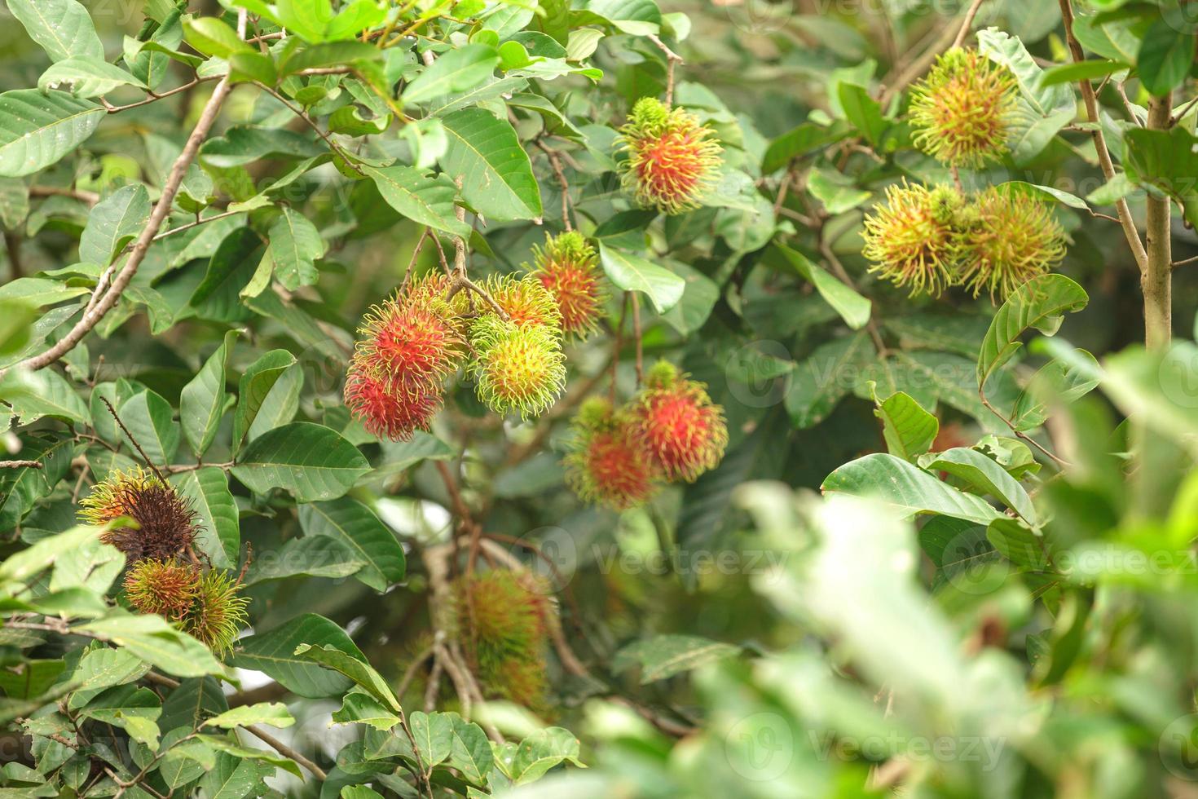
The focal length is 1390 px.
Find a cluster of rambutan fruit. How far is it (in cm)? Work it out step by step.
Location: (951, 216)
Opposite edges: (961, 283), (966, 50)
Apparent size = √((966 − 961)² + (283 − 50)²) = 233 px
Real size ≈ 11.7 cm
Depth = focal length × real size ÷ apparent size = 1390 × 11.7 ÷ 233 = 69.8 cm
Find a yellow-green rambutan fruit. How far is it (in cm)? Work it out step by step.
Location: (963, 109)
Opposite edges: (951, 165), (976, 50)
Apparent size = √((976 − 951)² + (165 − 50)²) = 118 px
Real size ≈ 6.0 cm
Depth = focal length × real size ÷ apparent size = 1390 × 6.0 ÷ 118 = 70.7 cm
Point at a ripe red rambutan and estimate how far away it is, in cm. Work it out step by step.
Location: (678, 424)
Opposite edges: (653, 367), (701, 474)
Apparent size = √((701 − 653)² + (474 − 367)²) = 117 px
Real size ≈ 6.3 cm
Depth = focal length × real size ÷ apparent size = 1390 × 6.3 ÷ 117 = 74.8 cm
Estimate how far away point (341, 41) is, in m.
0.55
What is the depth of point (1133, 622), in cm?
43.2
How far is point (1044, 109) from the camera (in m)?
0.70
